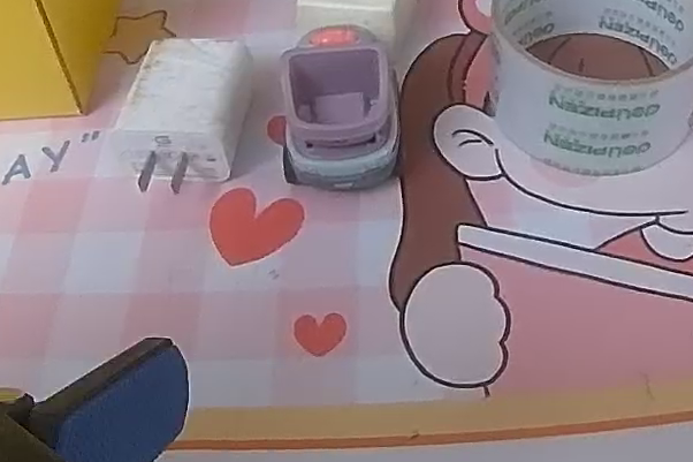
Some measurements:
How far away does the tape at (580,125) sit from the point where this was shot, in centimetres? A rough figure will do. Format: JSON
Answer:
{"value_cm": 29}
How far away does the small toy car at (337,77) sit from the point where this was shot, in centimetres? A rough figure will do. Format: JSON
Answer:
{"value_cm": 29}
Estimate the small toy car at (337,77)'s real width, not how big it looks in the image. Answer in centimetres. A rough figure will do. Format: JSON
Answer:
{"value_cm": 4}
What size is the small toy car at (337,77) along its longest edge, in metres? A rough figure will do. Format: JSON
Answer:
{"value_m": 0.06}
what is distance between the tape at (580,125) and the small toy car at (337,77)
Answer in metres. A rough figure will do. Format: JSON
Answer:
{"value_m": 0.08}
